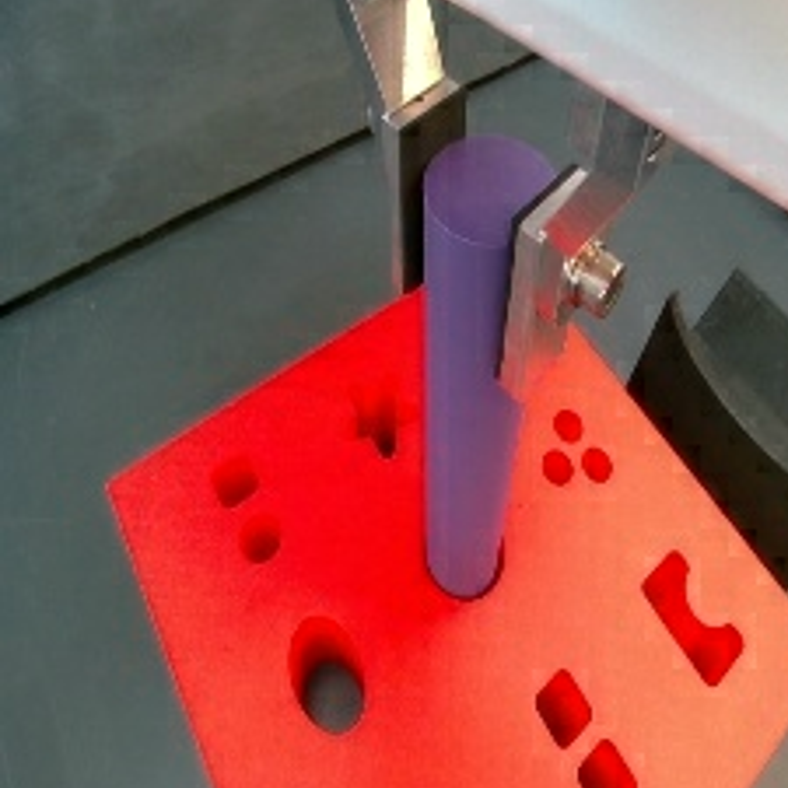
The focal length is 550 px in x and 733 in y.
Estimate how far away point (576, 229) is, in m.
0.109
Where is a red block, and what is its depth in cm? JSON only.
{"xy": [632, 670], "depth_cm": 22.3}
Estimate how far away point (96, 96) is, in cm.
33.9
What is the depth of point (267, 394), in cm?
26.7
